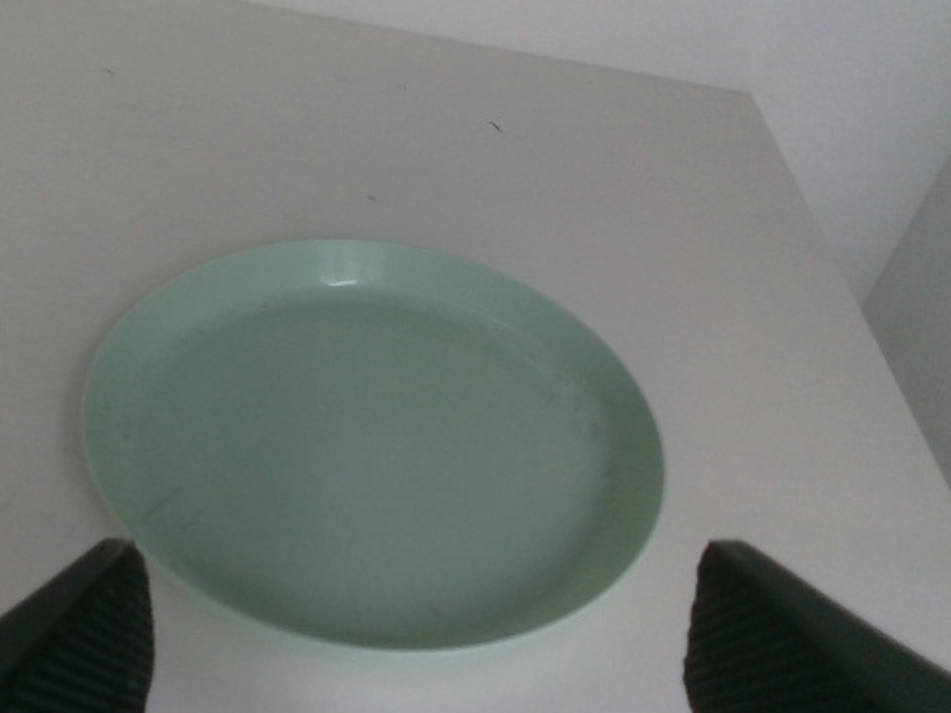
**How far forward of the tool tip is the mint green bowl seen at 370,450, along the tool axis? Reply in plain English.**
18.0 cm from the fingertips.

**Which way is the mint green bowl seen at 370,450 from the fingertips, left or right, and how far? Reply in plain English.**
My estimate is 1.1 cm left.

